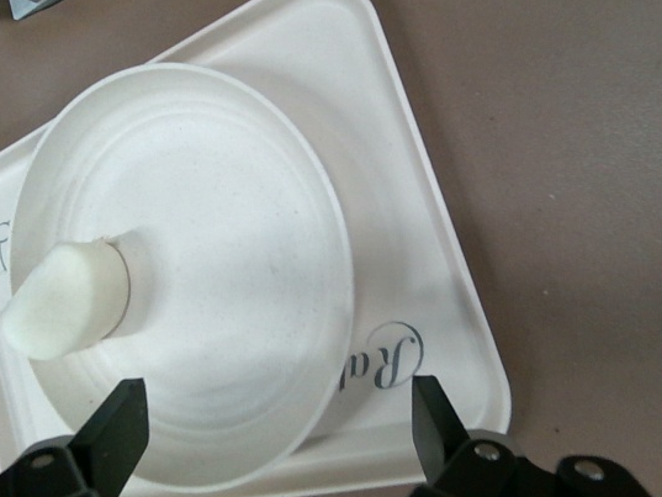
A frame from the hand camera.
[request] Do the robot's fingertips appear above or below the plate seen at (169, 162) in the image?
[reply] Below
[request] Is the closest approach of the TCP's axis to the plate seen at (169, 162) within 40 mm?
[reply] No
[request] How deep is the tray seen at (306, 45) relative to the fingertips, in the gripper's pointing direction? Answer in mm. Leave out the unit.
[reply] 69
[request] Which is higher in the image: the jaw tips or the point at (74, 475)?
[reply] The jaw tips
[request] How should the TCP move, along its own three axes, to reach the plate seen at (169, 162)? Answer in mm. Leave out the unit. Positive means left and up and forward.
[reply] (+63, +76, +96)
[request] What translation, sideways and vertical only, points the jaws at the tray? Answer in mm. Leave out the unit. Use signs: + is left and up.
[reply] (-9, +130)
